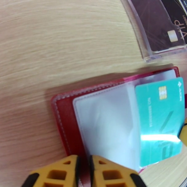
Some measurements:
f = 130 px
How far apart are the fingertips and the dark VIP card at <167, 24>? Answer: Approx. 139 millimetres.
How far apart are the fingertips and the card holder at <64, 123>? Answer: Approx. 33 millimetres.
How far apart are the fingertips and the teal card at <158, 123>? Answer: Approx. 71 millimetres.
